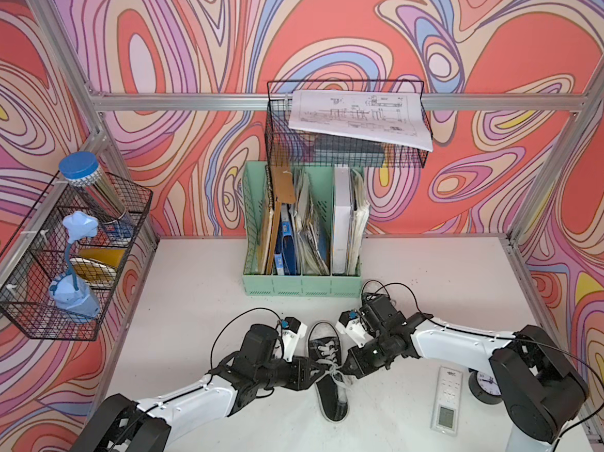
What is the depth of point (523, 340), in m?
0.536
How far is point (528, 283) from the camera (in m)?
1.161
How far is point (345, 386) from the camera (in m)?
0.869
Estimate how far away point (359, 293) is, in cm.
105.7
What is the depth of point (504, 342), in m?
0.527
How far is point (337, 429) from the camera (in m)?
0.848
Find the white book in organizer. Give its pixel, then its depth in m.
(339, 266), 1.098 m
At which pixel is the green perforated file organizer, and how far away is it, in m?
(254, 284), 1.040 m
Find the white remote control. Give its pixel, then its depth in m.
(445, 408), 0.859 m
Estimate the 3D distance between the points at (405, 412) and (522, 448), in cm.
32.7
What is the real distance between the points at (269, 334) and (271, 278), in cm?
32.5
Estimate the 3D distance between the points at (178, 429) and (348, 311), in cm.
47.3
